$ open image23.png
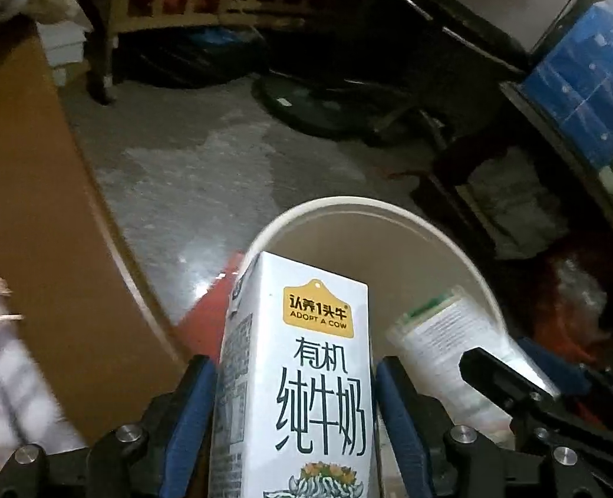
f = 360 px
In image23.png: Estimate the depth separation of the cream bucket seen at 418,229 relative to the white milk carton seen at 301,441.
26.2 centimetres.

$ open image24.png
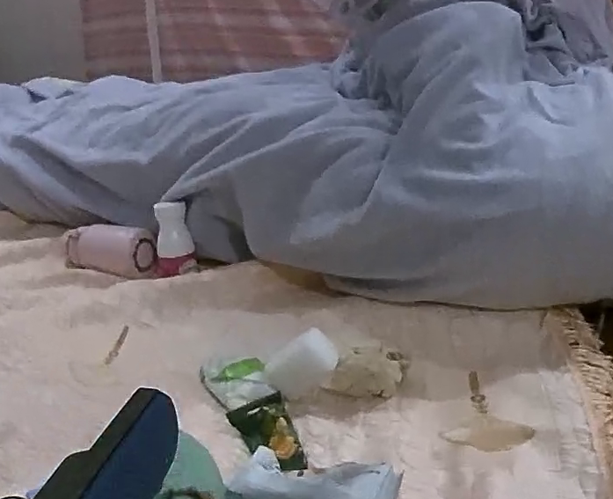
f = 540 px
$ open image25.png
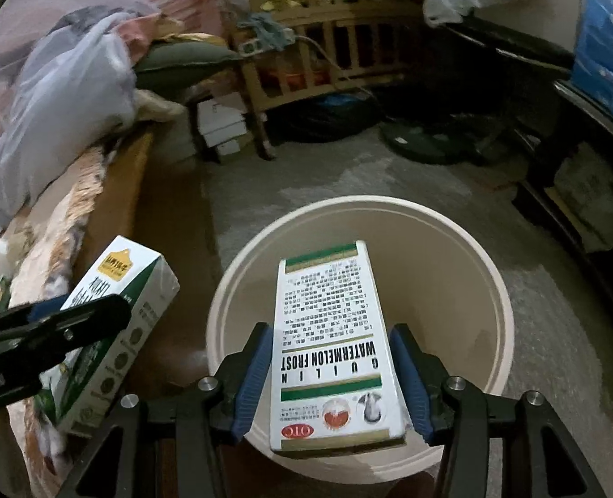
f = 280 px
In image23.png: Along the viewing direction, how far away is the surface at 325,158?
95.0 centimetres.

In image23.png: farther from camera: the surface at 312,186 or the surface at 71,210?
The surface at 312,186.

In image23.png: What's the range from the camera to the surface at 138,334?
12.2 centimetres.

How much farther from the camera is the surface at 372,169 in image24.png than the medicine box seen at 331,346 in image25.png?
40.2 centimetres.

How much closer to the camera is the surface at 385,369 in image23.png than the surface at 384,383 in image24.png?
32.9 centimetres.

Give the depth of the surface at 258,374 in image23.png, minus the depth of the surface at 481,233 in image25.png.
-54.9 centimetres.

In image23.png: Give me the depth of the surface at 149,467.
6.2 centimetres.

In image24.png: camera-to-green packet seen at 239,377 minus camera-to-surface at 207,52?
-112.8 centimetres.

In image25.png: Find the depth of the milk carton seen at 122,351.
11.1 centimetres.

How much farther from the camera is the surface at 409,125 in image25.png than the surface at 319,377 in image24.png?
49.3 centimetres.

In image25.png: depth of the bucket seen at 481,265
21.0 centimetres.

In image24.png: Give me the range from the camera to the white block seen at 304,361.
43.9 centimetres.

